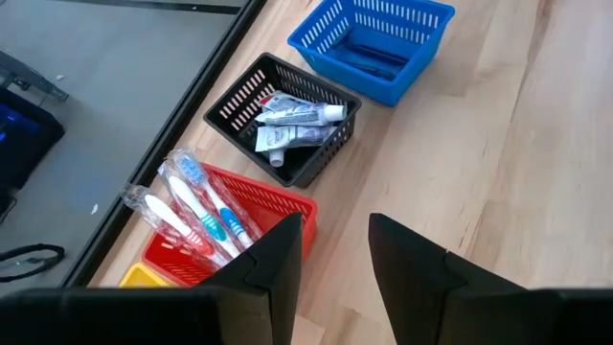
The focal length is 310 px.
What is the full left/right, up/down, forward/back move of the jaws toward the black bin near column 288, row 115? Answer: Left by 34 millimetres / up by 1 millimetre / forward by 247 millimetres.
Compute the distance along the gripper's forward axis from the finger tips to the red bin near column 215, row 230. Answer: 161 millimetres.
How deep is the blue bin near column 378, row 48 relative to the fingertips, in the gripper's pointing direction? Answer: 327 millimetres.
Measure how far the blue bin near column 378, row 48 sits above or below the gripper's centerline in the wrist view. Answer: Up by 73 millimetres.
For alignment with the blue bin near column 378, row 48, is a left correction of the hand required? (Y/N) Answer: N.
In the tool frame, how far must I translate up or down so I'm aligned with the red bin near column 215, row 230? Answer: The up/down offset of the red bin near column 215, row 230 from the tool axis, in the gripper frame, is 93 millimetres down.
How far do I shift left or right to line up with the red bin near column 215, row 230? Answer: Left by 99 millimetres.
